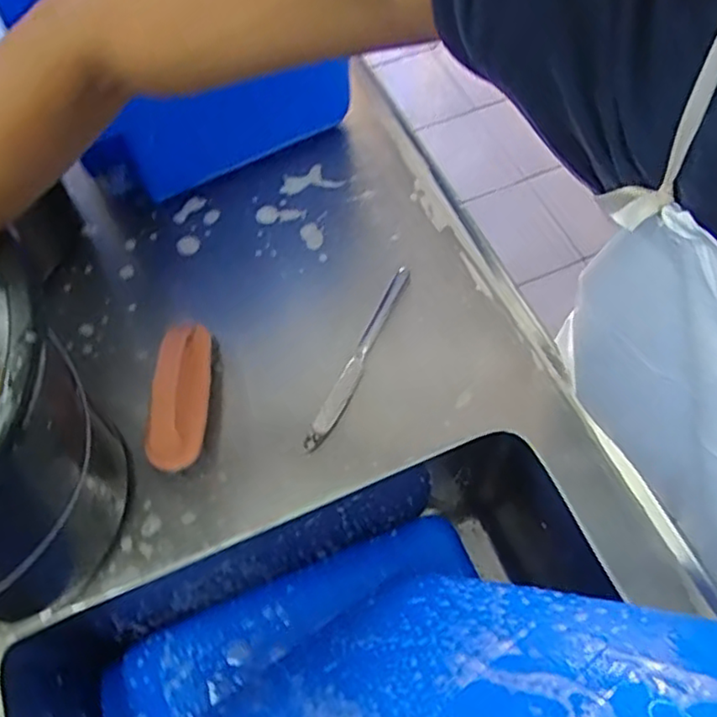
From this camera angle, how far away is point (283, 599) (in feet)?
2.294

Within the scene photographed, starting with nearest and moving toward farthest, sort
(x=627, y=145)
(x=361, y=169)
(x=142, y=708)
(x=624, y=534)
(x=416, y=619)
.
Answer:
(x=627, y=145), (x=416, y=619), (x=624, y=534), (x=142, y=708), (x=361, y=169)

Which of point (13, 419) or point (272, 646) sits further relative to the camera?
point (272, 646)

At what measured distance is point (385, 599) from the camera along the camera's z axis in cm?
57.4

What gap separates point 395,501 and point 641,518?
235 mm

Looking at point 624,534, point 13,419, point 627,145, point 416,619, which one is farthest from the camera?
point 624,534

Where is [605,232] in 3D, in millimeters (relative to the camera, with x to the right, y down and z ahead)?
(627, -321, 1666)

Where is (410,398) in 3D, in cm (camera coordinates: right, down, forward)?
(5.1, 3.9, 64.4)

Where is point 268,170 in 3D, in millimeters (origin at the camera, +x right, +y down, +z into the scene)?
(-107, -223, 776)

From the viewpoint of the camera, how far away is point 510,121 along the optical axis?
182.6cm

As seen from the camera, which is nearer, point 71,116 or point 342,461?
point 71,116

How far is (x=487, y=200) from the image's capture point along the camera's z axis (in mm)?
1762

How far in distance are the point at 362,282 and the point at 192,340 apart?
0.640 feet

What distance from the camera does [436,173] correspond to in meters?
0.794

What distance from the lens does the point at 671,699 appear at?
1.013ft

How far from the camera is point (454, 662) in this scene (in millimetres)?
411

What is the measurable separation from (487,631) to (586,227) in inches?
56.35

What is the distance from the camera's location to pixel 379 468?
24.06 inches

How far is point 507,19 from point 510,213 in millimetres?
1566

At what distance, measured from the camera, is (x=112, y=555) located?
1.942 feet

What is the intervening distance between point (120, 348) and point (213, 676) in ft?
1.136

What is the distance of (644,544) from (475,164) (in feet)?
4.645

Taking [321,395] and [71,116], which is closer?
[71,116]
